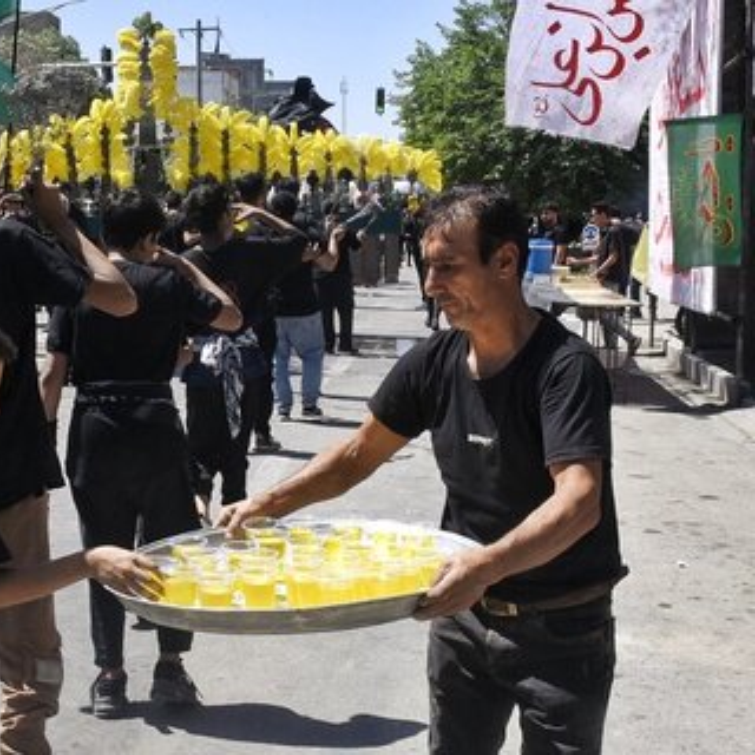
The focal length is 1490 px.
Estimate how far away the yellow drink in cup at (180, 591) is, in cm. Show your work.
Edge pixels: (159, 598), (197, 598)
Real span ≈ 7.4 cm
Span in pixels = 197 - 159 = 38 px
Depth = focal length · real span / span in pixels = 1490 · 7.4 / 38 = 290.2 cm
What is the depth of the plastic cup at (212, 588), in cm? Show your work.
Edge pixels: (196, 590), (233, 591)
Real span ≈ 7.2 cm
Span in pixels = √((233 - 196)² + (591 - 590)²) = 37 px
Depth = focal length · real span / span in pixels = 1490 · 7.2 / 37 = 289.9 cm
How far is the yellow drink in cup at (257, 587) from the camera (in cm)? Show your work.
Edge pixels: (257, 567), (257, 608)
Real span ≈ 8.0 cm
Span in pixels = 608 - 567 = 41 px
Depth = focal length · real span / span in pixels = 1490 · 8.0 / 41 = 290.7 cm
